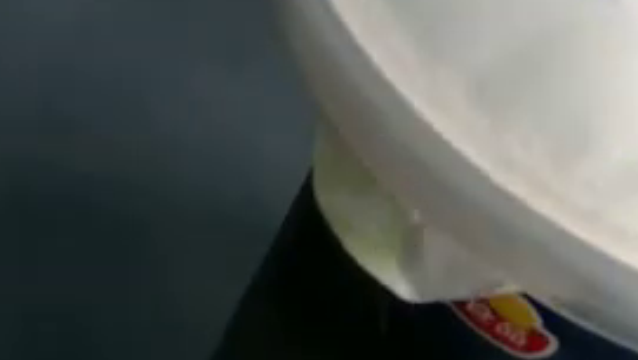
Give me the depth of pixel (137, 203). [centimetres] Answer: approx. 24.2 centimetres
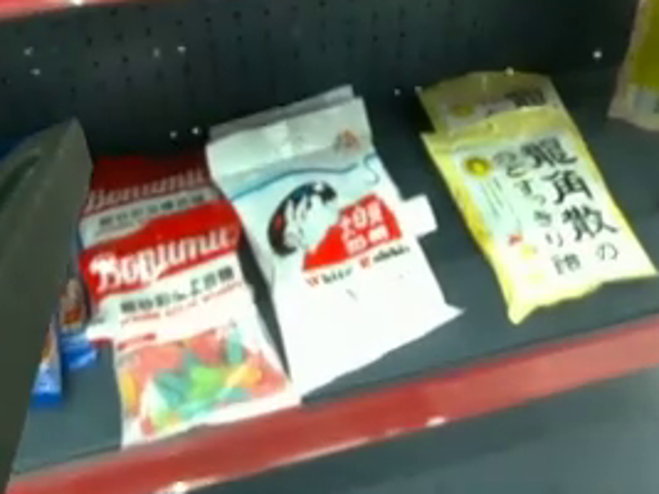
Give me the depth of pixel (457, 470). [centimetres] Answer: approx. 96.9 centimetres
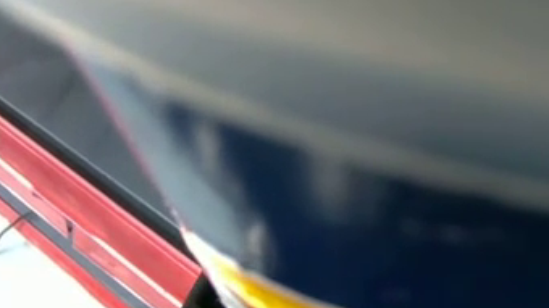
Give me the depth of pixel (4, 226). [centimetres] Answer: approx. 141.6 centimetres
